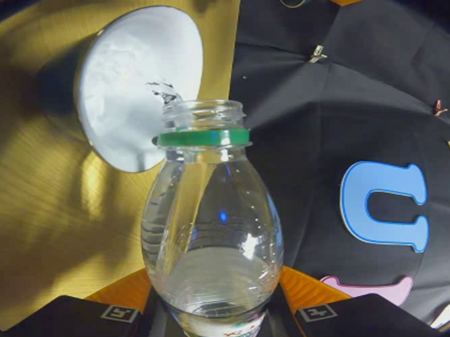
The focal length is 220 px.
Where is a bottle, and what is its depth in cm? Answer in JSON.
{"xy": [211, 228], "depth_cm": 8.4}
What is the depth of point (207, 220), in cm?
8.3
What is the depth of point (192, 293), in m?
0.090
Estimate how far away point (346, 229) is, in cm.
52.1
